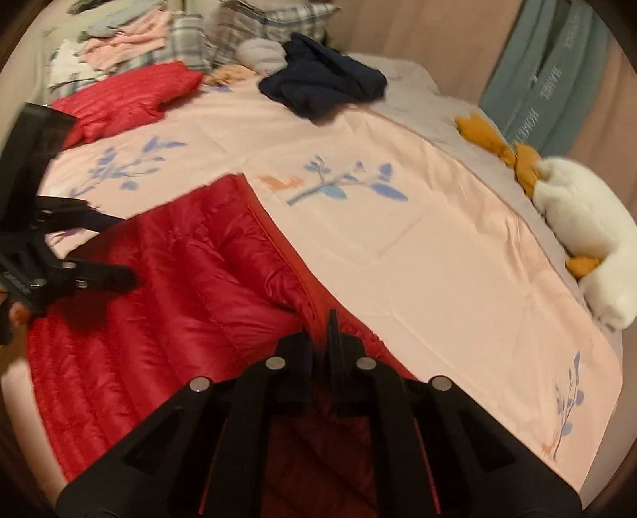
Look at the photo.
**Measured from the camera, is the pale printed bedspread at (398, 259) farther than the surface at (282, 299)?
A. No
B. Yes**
B

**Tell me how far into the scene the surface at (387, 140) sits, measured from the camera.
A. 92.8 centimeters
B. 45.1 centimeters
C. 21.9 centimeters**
B

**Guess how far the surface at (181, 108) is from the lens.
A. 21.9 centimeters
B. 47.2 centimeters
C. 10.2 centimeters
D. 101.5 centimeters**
B

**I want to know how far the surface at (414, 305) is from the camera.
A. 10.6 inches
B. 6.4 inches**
A

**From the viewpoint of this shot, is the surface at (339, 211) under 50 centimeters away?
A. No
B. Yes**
B

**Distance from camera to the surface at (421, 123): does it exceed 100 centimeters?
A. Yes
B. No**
B

